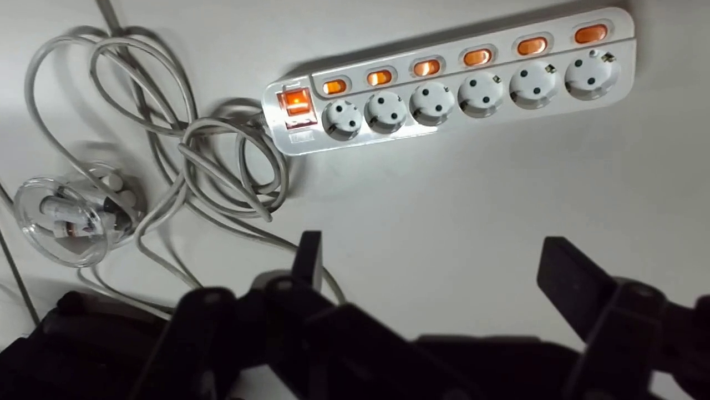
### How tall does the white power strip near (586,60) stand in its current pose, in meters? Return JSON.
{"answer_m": 0.043}

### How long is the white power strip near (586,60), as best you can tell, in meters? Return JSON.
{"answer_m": 0.315}

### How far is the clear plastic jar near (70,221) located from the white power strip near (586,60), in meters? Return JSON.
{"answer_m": 0.562}

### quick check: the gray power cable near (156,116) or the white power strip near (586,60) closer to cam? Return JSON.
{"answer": "white power strip"}

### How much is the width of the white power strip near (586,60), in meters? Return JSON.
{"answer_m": 0.076}

